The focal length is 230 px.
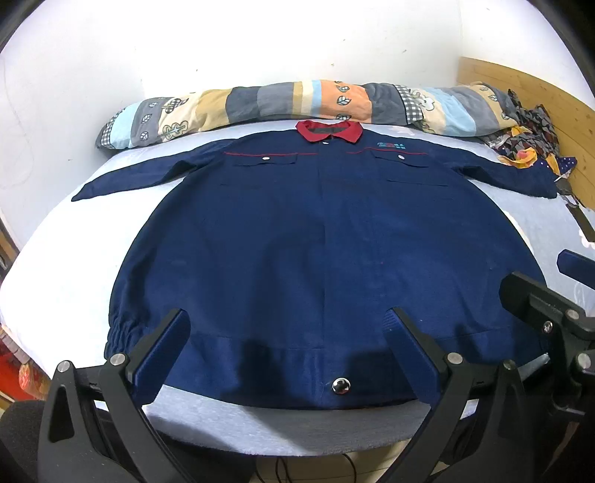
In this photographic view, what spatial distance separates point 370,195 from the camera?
291 mm

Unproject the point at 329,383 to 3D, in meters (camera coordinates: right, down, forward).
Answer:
(0.031, 0.102, 0.141)

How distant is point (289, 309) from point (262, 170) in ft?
0.91

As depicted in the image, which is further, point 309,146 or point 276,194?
point 309,146

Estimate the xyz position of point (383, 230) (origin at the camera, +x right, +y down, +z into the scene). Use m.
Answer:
(0.108, -0.015, 0.241)

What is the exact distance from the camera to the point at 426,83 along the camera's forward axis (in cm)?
91.4

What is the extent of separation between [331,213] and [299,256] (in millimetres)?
77

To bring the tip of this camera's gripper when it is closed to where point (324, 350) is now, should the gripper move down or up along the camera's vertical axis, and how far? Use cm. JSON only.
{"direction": "down", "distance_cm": 4.7}

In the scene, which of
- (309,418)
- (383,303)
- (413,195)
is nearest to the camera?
(309,418)

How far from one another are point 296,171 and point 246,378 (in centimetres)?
32.3

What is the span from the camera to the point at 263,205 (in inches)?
11.80

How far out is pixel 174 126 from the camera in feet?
2.15

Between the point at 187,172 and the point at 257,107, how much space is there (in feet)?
1.26

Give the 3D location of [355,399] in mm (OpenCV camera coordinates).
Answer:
(49, 113, 132)

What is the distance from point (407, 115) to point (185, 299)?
2.538ft

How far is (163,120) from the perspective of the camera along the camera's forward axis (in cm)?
64.4

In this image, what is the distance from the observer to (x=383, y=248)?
22.5 cm

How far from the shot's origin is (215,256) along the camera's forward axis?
231 mm

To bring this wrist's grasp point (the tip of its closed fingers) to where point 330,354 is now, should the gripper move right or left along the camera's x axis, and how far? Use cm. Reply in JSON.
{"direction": "right", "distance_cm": 3.3}

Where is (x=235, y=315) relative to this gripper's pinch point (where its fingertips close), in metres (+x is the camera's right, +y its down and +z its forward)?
(-0.042, 0.025, 0.049)

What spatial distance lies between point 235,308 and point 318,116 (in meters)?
0.68

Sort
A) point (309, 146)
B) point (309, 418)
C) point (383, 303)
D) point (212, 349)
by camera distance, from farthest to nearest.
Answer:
1. point (309, 146)
2. point (383, 303)
3. point (212, 349)
4. point (309, 418)

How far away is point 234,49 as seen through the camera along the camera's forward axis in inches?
33.08

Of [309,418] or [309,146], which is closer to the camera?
[309,418]

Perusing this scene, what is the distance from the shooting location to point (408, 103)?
1.828ft

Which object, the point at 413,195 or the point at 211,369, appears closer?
the point at 211,369

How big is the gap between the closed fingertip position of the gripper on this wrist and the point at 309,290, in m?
0.07
